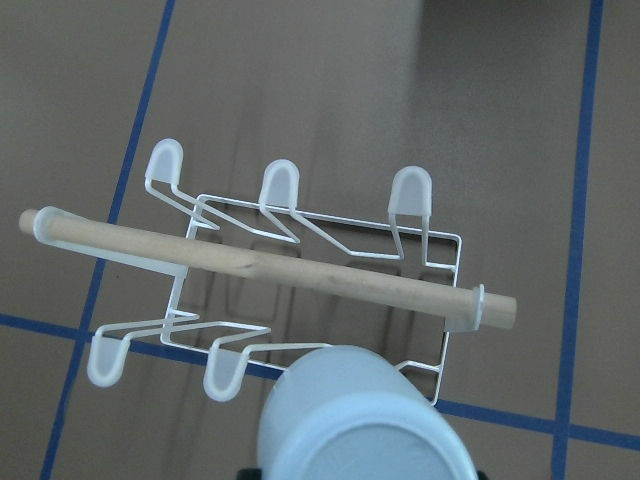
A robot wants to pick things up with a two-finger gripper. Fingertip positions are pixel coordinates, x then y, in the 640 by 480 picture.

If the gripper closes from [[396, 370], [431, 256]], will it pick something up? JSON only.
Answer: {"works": false, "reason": "off_balance"}

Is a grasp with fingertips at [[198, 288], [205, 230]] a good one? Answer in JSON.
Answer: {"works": true}

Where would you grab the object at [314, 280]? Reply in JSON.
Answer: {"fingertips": [[248, 303], [264, 237]]}

